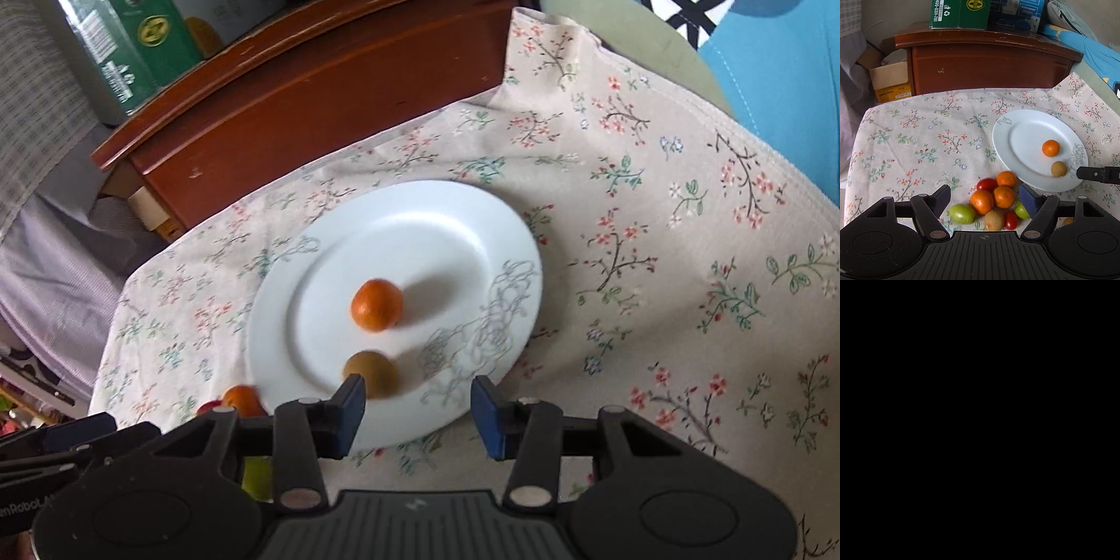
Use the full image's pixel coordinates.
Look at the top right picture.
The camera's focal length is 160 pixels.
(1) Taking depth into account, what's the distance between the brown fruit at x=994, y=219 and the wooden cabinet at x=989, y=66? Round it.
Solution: 33 centimeters.
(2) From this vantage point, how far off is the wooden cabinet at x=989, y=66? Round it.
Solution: 36 centimeters.
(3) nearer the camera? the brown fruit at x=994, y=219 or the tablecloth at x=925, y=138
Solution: The brown fruit.
